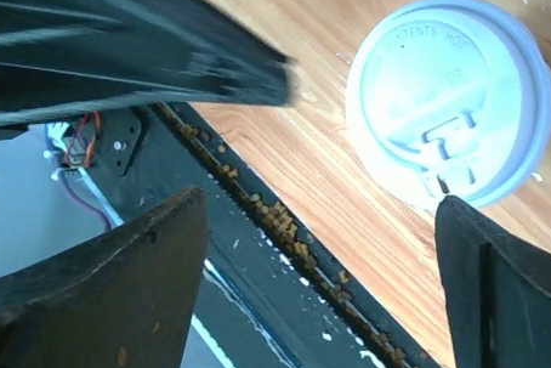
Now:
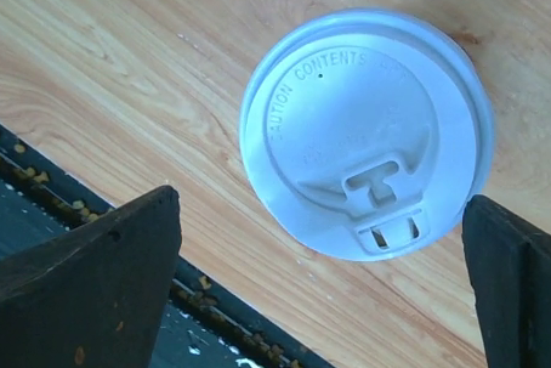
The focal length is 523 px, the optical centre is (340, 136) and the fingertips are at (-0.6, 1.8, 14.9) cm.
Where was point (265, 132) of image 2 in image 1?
[361, 95]
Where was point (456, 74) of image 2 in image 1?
[515, 44]
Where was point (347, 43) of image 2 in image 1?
[422, 18]
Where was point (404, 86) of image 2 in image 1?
[466, 52]
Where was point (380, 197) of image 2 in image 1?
[452, 153]
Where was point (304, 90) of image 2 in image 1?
[390, 59]
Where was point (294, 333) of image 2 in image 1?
[415, 335]
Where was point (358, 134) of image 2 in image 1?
[430, 94]
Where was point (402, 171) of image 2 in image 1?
[465, 126]
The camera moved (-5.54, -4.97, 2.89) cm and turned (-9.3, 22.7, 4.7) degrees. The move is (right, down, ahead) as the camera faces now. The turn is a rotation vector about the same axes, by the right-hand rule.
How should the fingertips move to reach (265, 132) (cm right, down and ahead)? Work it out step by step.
In image 1: (361, 95)
Lens distortion: small
Corrected for the turn = (361, 95) rotated by (9.3, -22.7, -4.7) degrees = (135, 8)
Shift in x = 135 - 265 = -130 px
Pixels from centre = 135 - 340 = -205 px
Depth = (focal length · move right - pixels from centre · move ahead) / shift = (523 · (-5.54) - (-205) · 2.89) / (-130) = (-2897.42 - (-592.45)) / (-130) = -2304.97 / (-130) = 17.7 cm
Right of the camera = (x - centre x) · depth / focal length = (265 - 340) · 17.7 / 523 = -2.5 cm
Down from the camera = (y - centre y) · depth / focal length = (132 - 136) · 17.7 / 523 = -0.1 cm
From the fingertips = (right, down, depth) - fingertips = (-2.5, -0.1, 17.7) - (-0.6, 1.8, 14.9) = (-1.9, -1.9, 2.8) cm
If I closed now, would that point be between the fingertips? no
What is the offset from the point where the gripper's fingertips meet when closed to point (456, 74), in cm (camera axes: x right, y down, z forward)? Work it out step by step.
In image 1: (515, 44)
Lens distortion: small
Corrected for the turn = (515, 44) rotated by (9.3, -22.7, -4.7) degrees = (293, -47)
Shift in x = 293 - 456 = -163 px
Pixels from centre = 293 - 340 = -47 px
Depth = (focal length · move right - pixels from centre · move ahead) / shift = (523 · (-5.54) - (-47) · 2.89) / (-163) = (-2897.42 - (-135.83)) / (-163) = -2761.59 / (-163) = 16.9 cm
Right of the camera = (x - centre x) · depth / focal length = (456 - 340) · 16.9 / 523 = 3.7 cm
Down from the camera = (y - centre y) · depth / focal length = (74 - 136) · 16.9 / 523 = -2.0 cm
From the fingertips = (right, down, depth) - fingertips = (3.7, -2.0, 16.9) - (-0.6, 1.8, 14.9) = (4.3, -3.8, 2.0) cm
If I closed now, would that point be between the fingertips? no
